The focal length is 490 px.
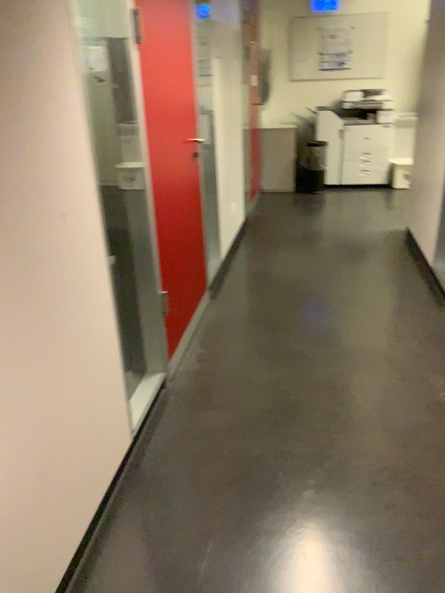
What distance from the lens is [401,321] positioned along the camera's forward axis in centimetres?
289

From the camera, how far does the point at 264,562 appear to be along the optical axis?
59.5 inches

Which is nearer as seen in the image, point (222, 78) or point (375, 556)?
point (375, 556)

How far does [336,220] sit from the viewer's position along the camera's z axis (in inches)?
193

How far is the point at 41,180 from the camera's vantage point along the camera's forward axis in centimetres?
125

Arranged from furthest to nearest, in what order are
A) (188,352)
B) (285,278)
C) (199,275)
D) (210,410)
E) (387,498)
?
(285,278)
(199,275)
(188,352)
(210,410)
(387,498)

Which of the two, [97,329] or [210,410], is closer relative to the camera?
[97,329]

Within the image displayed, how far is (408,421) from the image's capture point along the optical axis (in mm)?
2072

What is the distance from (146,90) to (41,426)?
143cm

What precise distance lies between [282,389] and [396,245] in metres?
2.30

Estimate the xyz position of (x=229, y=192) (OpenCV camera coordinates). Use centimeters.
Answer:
(7, -87, 434)

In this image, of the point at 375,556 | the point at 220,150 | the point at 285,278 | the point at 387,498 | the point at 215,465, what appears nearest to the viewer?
the point at 375,556

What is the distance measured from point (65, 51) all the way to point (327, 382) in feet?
5.82

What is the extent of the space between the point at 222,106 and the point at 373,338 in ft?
7.63

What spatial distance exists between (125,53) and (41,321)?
1.13 meters

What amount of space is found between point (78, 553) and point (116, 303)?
1039 millimetres

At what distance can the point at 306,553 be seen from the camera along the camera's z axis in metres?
1.53

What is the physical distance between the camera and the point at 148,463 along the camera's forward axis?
1.92 metres

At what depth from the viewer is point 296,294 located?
331 cm

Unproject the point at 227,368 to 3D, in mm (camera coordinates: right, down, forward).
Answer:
(29, 405, 2531)

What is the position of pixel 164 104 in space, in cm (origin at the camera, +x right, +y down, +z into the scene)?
(-28, -91, 240)

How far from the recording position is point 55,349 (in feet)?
4.44

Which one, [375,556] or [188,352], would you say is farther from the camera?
[188,352]
